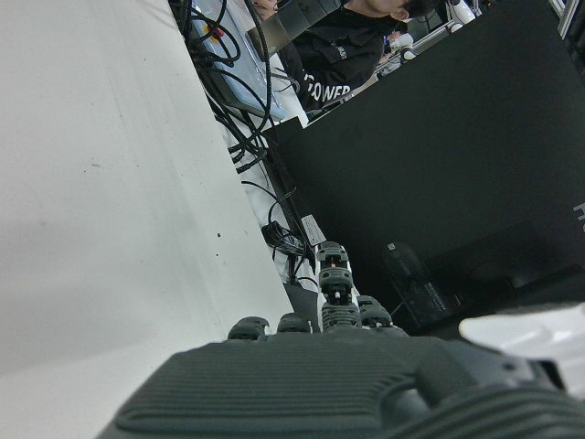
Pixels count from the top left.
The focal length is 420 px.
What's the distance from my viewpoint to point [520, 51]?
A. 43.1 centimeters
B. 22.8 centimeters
A
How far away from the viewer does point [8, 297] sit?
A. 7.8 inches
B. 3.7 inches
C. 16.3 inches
A
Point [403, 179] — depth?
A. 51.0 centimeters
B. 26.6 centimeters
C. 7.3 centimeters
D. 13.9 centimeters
A
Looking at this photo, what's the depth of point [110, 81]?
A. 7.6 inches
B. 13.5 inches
B
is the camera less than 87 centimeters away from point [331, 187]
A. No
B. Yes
B
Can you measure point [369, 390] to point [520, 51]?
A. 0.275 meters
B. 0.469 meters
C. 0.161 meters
B
